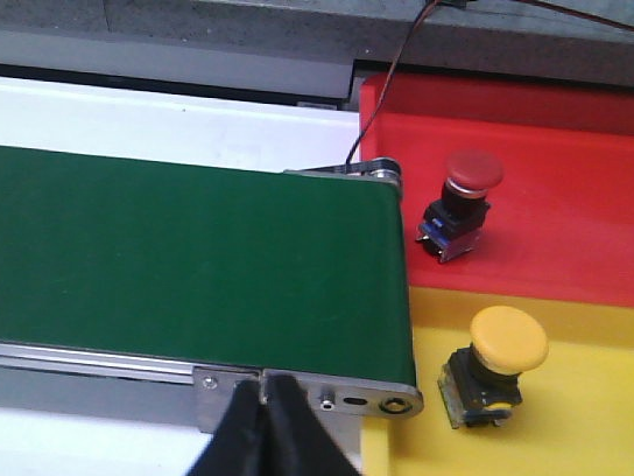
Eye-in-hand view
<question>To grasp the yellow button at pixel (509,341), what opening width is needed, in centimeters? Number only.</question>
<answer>3.6</answer>
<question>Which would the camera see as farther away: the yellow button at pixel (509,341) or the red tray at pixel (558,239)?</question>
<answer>red tray</answer>
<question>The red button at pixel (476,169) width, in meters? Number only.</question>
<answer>0.034</answer>
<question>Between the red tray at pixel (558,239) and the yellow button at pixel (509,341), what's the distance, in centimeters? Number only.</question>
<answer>19.0</answer>
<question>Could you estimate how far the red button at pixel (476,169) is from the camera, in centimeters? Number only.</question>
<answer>36.9</answer>
